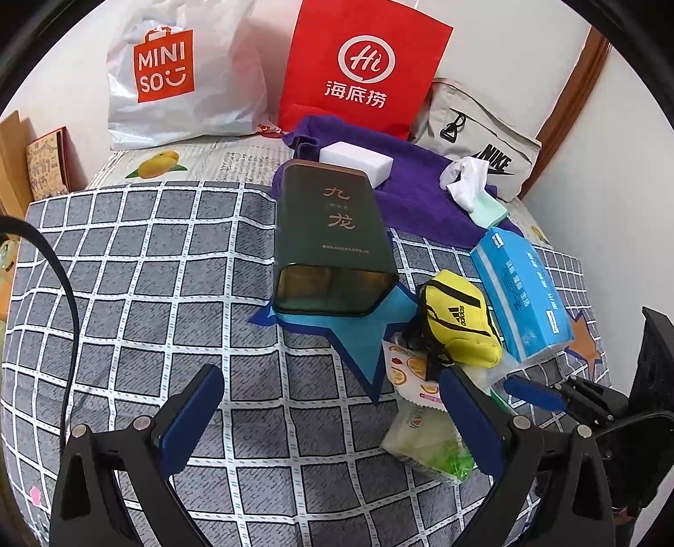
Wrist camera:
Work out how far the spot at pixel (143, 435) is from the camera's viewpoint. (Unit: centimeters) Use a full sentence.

In this image, the depth of the spot at pixel (143, 435) is roughly 5.1 centimeters.

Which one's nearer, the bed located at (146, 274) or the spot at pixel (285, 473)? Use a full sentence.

Of the bed located at (146, 274) and the spot at pixel (285, 473), the one in front from the camera's view is the spot at pixel (285, 473).

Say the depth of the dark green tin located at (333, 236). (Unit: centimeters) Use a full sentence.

Relative to the camera, the dark green tin located at (333, 236) sits at a depth of 16.9 centimeters.

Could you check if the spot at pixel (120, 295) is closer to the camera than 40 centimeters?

yep

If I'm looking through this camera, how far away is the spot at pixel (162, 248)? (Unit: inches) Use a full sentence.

From the lens, the spot at pixel (162, 248) is about 7.6 inches away.

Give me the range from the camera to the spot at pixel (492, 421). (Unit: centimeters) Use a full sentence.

The distance from the camera to the spot at pixel (492, 421) is 6.5 centimeters.

